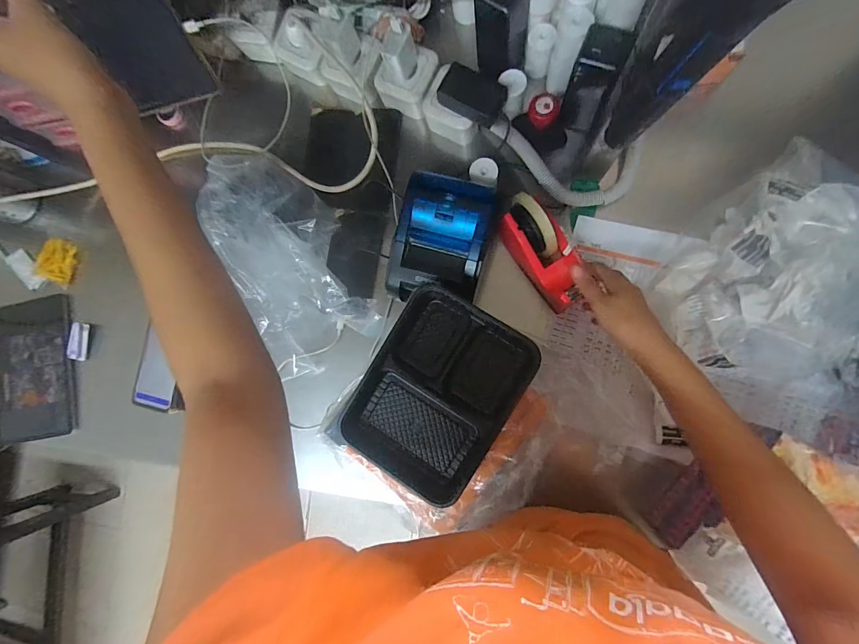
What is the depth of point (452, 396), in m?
0.440
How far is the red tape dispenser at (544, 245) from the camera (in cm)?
50.0
